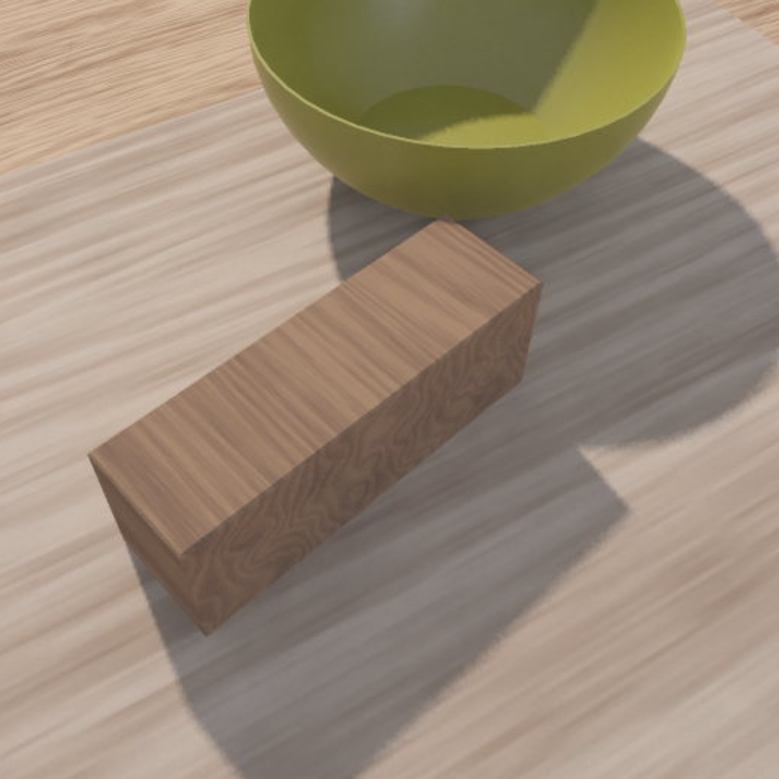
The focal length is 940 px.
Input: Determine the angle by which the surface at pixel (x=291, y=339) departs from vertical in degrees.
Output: 90°
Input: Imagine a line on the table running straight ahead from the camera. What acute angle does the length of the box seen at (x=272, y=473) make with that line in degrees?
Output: 44°
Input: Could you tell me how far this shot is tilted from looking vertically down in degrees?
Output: 37°
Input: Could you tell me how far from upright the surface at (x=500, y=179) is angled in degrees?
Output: 14°
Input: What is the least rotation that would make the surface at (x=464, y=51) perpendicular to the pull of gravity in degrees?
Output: 47°
